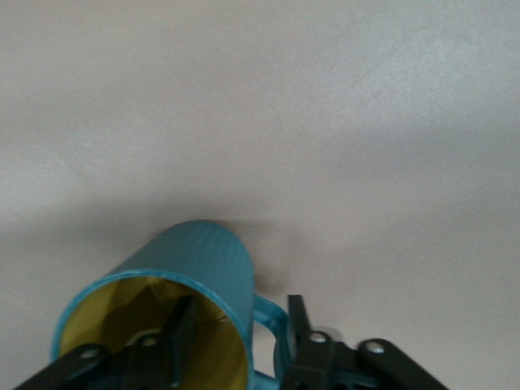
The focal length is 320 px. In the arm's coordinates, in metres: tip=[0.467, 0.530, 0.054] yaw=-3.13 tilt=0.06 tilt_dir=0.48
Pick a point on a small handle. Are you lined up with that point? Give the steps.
Small handle: at (272, 317)
Going straight down, the gripper lands at: (249, 273)
Gap right in the image ≈ 0.016 m
Gap up in the image ≈ -0.010 m
Image right, in the arm's axes = (cos(yaw), sin(yaw)) = (cos(-3.13), sin(-3.13)) = (-1.000, -0.012)
Image up, in the arm's axes = (-sin(yaw), cos(yaw)) = (0.012, -1.000)
Move = gap right × image right + gap up × image up = 0.016 × (-1.000, -0.012) + (-0.010) × (0.012, -1.000) = (-0.016, 0.010) m
Target = tip + move = (0.467, 0.530) + (-0.016, 0.010) = (0.451, 0.540) m
Length of the move = √((-0.016)² + 0.010²) = 0.019 m
Lined up (within 0.02 m)? 0.019 < 0.02, so yes
